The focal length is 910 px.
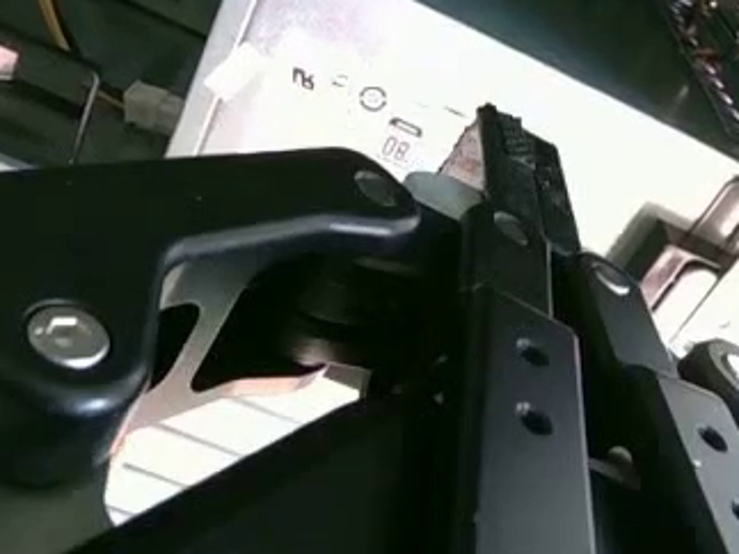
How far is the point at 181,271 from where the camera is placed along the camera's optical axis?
0.297 ft

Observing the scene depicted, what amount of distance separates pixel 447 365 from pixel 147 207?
3.5 centimetres

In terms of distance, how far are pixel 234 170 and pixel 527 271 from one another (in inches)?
1.48

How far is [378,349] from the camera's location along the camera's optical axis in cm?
11.4

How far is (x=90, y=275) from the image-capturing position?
82 millimetres

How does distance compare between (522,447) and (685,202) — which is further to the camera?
(685,202)

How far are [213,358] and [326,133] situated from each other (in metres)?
0.124

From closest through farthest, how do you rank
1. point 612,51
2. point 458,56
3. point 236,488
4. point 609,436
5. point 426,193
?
point 236,488 < point 609,436 < point 426,193 < point 458,56 < point 612,51

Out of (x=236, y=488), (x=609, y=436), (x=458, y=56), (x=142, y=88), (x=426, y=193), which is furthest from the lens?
(x=142, y=88)

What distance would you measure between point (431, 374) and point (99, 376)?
0.040 m

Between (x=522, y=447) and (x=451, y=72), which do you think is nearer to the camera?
(x=522, y=447)

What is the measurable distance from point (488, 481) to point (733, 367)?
0.176 feet

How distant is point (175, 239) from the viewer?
0.091m

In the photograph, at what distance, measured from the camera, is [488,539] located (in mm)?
68

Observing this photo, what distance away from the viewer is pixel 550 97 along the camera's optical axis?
21.0 centimetres

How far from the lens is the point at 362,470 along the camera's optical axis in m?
0.080

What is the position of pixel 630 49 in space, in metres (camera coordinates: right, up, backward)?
(0.075, 0.065, -0.252)

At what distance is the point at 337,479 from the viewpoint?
0.258 ft

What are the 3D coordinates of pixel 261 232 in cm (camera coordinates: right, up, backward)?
(-1.1, 0.5, -9.8)

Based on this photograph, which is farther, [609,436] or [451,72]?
[451,72]

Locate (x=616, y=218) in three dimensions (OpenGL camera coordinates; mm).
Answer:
(63, 15, -226)

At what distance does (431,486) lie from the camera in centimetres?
8.1

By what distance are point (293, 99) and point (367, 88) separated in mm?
18
